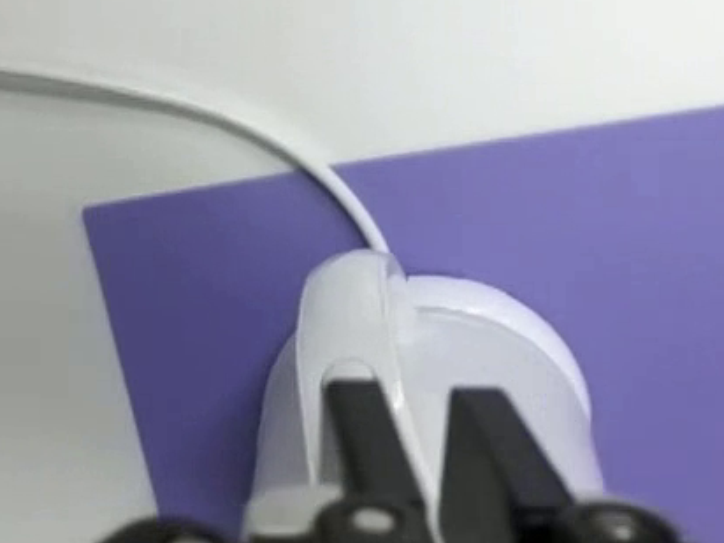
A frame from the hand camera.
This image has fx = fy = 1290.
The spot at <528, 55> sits 49.6 centimeters from the camera.
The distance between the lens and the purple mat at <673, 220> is 51.6 centimeters.
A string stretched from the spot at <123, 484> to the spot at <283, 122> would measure 18.5 centimeters.
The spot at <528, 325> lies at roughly 52.0 centimeters from the camera.
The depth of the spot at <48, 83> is 50.6 centimeters.
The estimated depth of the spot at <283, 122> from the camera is 50.8 centimeters.
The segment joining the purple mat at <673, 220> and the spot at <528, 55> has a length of 8.6 centimeters.
